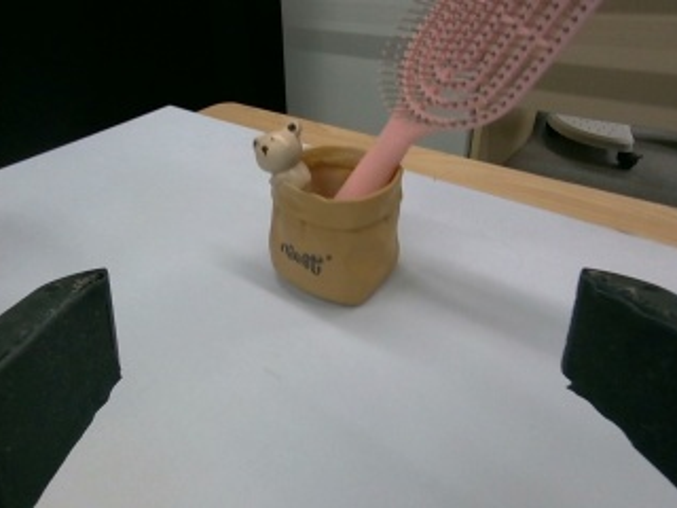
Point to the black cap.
This photo doesn't show any black cap.
Of point column 204, row 324 and point column 572, row 49, which lies nearer to the camera?
It looks like point column 204, row 324 is nearer.
what is distance of the brush at column 472, row 64 to the camera
23.6 cm from the camera.
